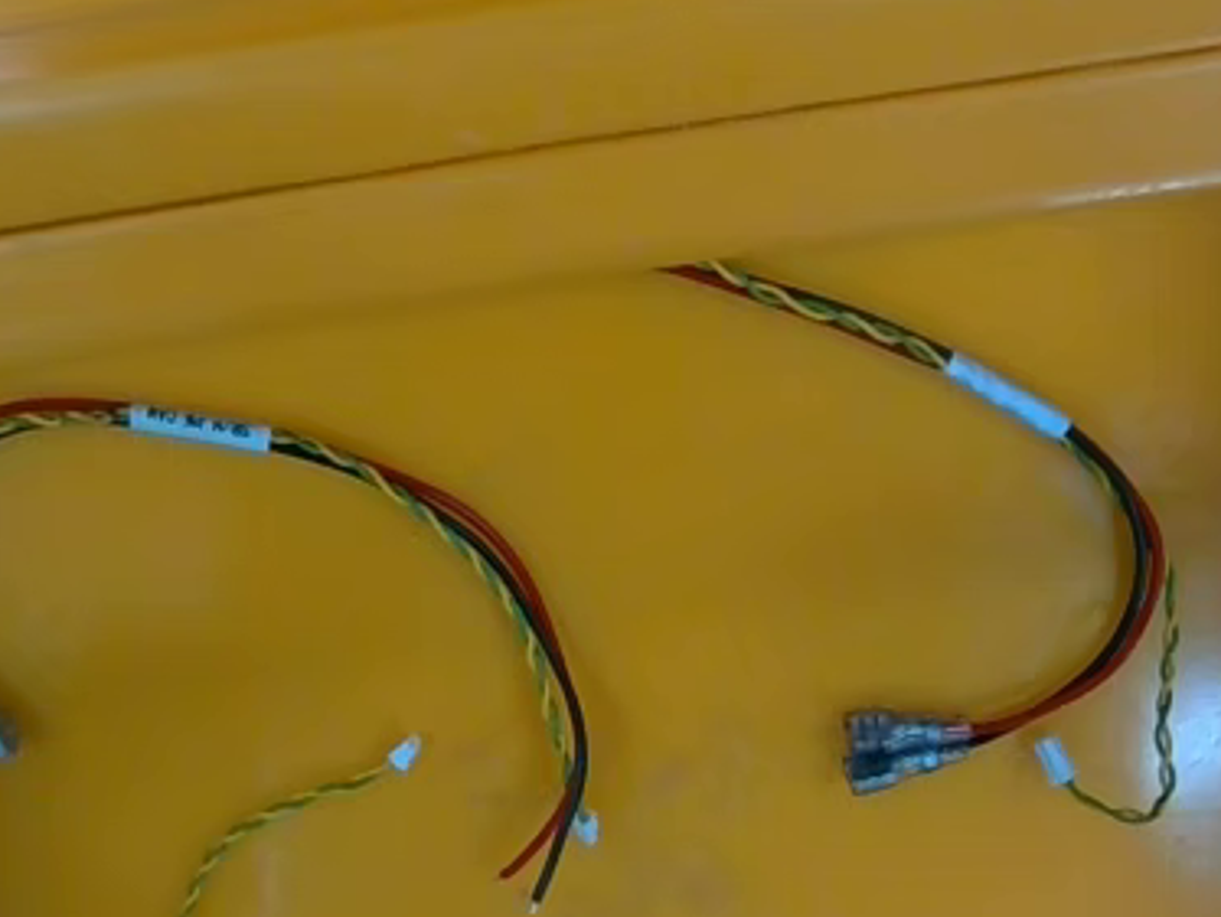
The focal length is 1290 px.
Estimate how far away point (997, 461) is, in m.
0.219
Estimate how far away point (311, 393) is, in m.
0.214
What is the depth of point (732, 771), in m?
0.240
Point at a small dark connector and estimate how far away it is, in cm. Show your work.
Pixel: (876, 752)
Opposite edges: (847, 754), (967, 737)
Apparent size = sqrt((967 - 847)^2 + (754 - 737)^2) = 121 px
Actual size ≈ 2.2 cm
Distance from the camera = focal length * actual size / apparent size = 1290 * 2.2 / 121 = 23.5 cm
